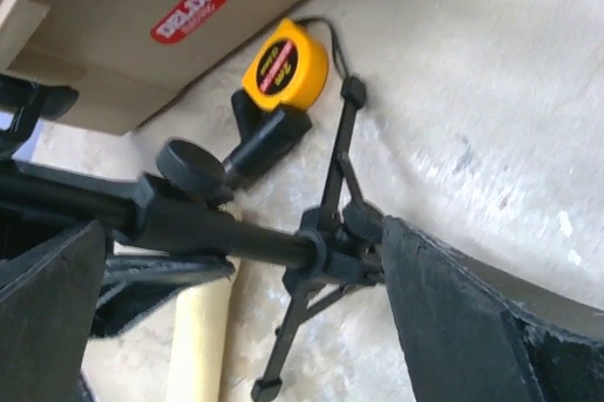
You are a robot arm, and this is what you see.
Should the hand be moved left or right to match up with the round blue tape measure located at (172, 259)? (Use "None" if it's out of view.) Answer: None
